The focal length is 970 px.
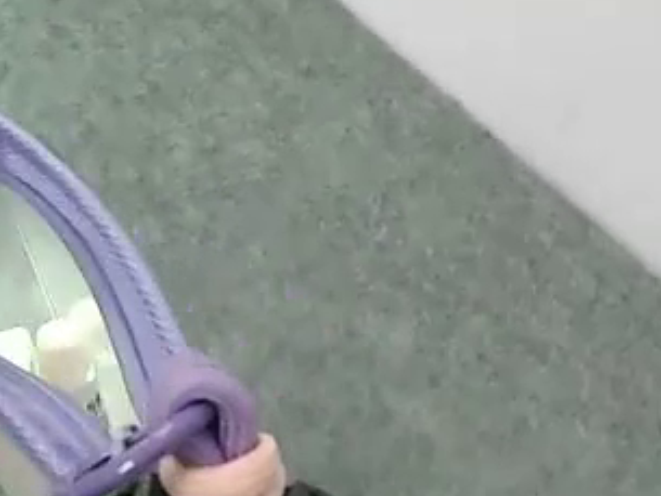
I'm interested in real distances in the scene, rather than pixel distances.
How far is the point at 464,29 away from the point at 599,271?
138mm

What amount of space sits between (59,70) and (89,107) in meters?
0.025

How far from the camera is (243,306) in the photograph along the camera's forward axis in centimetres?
42.2

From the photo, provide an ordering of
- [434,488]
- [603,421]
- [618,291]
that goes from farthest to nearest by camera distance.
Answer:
[618,291] → [603,421] → [434,488]

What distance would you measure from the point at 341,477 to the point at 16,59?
0.245 m

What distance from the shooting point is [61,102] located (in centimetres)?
45.4

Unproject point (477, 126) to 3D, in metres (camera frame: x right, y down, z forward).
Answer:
(0.077, -0.063, 0.523)

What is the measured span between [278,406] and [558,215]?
0.623ft

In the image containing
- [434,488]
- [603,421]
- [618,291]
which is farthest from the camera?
[618,291]

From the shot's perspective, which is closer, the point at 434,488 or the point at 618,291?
the point at 434,488

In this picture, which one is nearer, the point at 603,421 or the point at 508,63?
the point at 603,421

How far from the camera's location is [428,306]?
450 mm

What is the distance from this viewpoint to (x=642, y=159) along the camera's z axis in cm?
48.0

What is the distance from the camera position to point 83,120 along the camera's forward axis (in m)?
0.452

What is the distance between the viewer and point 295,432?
1.297 feet

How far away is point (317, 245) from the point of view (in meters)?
0.451

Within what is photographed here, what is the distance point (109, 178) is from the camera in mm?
438

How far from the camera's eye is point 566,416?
43.8 cm

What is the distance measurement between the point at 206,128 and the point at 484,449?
0.647 feet

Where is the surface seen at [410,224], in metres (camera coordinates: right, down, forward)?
(0.038, -0.011, 0.474)

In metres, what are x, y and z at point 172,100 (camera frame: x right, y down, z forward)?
(-0.076, -0.070, 0.473)

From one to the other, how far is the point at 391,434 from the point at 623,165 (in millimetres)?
183

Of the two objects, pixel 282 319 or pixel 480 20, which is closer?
pixel 282 319
